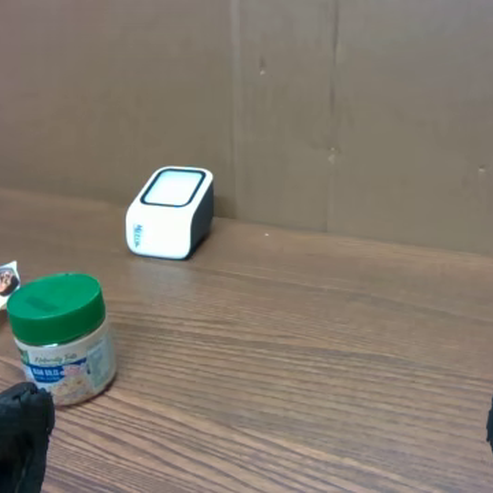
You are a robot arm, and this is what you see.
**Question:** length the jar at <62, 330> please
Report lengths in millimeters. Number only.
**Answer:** 99

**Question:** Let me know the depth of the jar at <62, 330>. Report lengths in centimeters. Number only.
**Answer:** 31.0

